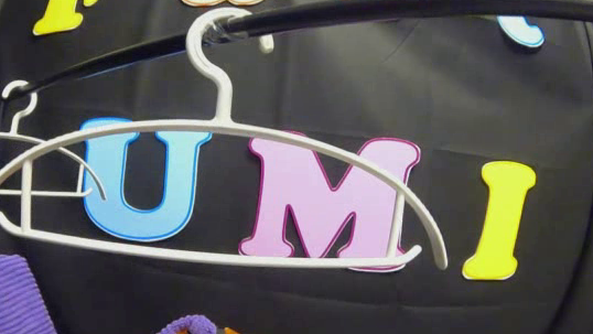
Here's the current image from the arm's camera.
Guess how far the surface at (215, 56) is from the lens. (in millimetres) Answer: 764 millimetres
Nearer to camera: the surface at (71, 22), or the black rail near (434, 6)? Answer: the black rail near (434, 6)
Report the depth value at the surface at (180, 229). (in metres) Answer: 0.752 metres
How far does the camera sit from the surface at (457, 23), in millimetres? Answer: 768 millimetres
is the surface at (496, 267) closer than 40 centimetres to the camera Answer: no
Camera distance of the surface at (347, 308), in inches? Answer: 29.1 inches
